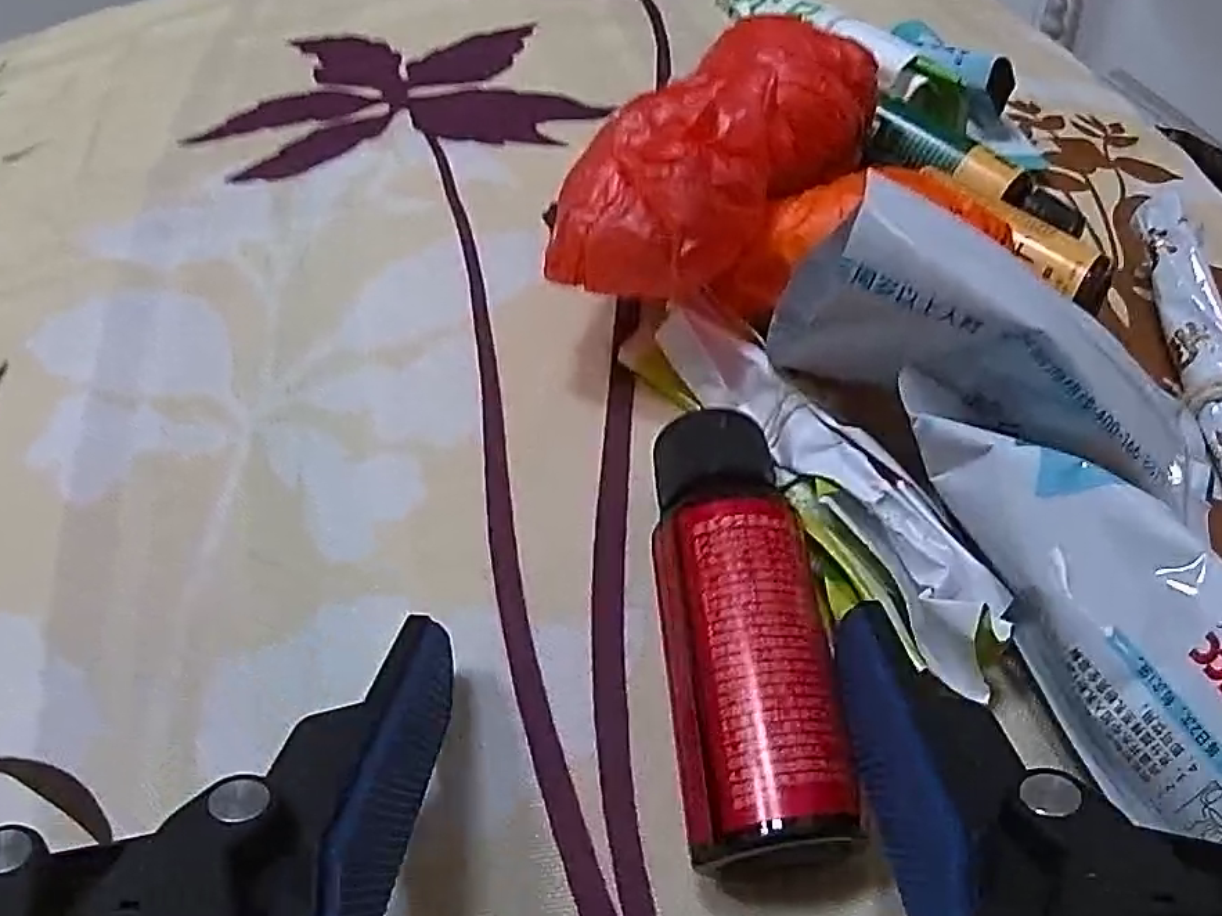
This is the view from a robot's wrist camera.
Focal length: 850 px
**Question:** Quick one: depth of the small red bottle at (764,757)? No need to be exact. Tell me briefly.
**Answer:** The small red bottle at (764,757) sits about 100 mm away.

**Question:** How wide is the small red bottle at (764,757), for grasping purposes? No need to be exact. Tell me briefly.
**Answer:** That'd be about 22 mm.

